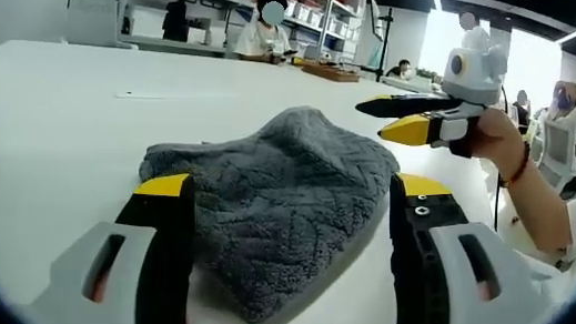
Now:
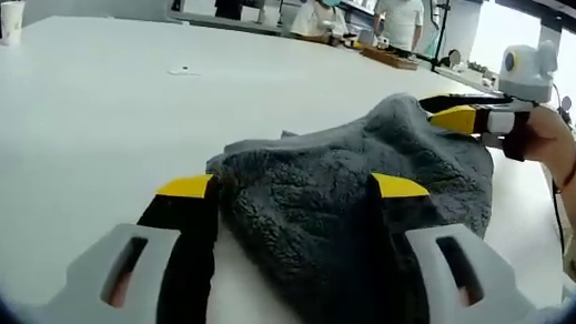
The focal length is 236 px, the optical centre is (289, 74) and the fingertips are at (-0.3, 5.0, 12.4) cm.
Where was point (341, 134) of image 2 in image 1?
[241, 141]
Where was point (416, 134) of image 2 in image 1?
[301, 140]
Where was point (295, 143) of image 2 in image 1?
[200, 147]
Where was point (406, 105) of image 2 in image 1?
[302, 117]
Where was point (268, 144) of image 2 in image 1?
[175, 146]
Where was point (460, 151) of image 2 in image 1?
[350, 152]
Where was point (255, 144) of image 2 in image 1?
[167, 146]
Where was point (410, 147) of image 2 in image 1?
[294, 150]
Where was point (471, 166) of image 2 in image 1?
[355, 165]
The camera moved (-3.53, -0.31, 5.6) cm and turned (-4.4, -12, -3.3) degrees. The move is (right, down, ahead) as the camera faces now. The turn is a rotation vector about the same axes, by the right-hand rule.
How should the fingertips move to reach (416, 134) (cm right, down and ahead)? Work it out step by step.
Same point in image 1: (301, 140)
Lens distortion: too large to triangulate
Depth by eye ≈ 16.1 cm
Right of the camera ≈ 10.0 cm
Down from the camera ≈ 4.7 cm
From the fingertips = (right, down, depth) − fingertips = (10.0, 4.7, 16.1) − (-0.3, 5.0, 12.4) = (10.3, -0.3, 3.7) cm
Between the fingers? no
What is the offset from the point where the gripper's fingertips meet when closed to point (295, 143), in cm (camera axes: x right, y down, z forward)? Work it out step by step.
Same point in image 1: (200, 147)
Lens distortion: too large to triangulate
Depth by eye ≈ 14.8 cm
Right of the camera ≈ 0.4 cm
Down from the camera ≈ 4.5 cm
From the fingertips = (right, down, depth) − fingertips = (0.4, 4.5, 14.8) − (-0.3, 5.0, 12.4) = (0.7, -0.5, 2.4) cm
Between the fingers? no
